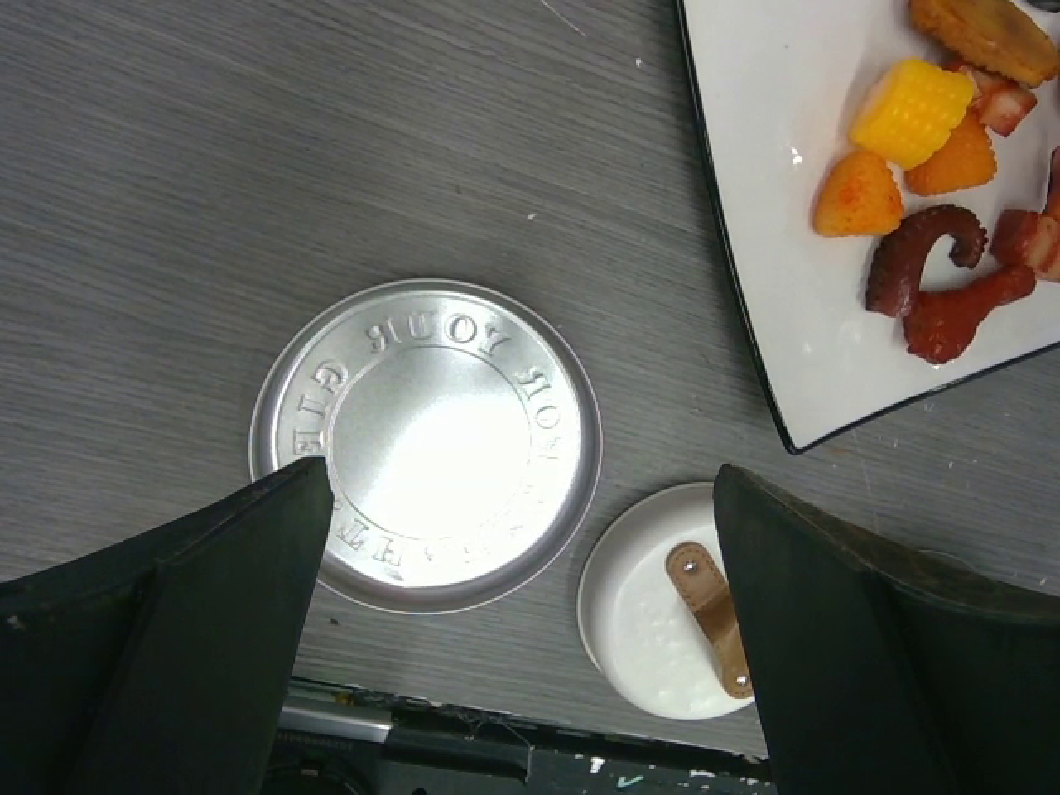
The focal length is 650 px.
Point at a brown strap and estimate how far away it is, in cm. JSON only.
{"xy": [693, 572], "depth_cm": 27.1}
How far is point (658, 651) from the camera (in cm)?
27.7
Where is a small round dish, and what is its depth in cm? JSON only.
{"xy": [641, 638], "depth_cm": 27.5}
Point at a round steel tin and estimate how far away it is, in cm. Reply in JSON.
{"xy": [443, 401], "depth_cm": 26.6}
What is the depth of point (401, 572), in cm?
27.7
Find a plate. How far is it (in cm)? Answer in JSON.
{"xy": [779, 91], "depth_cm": 25.2}
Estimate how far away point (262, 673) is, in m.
0.111
